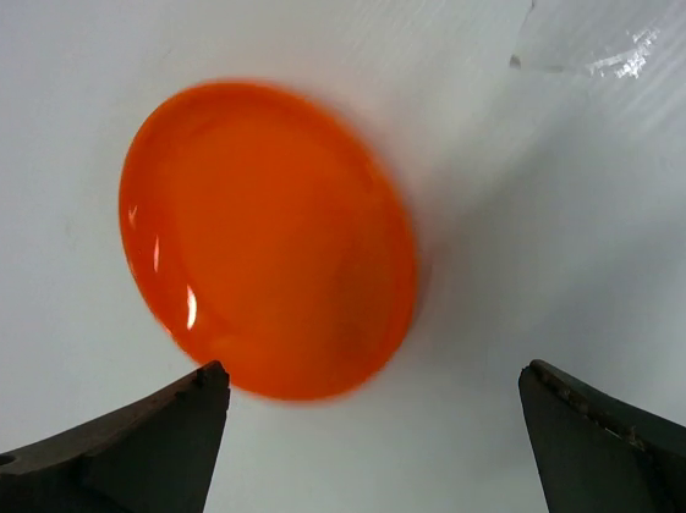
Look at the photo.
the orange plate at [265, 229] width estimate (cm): 15.1
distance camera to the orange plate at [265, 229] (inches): 8.8
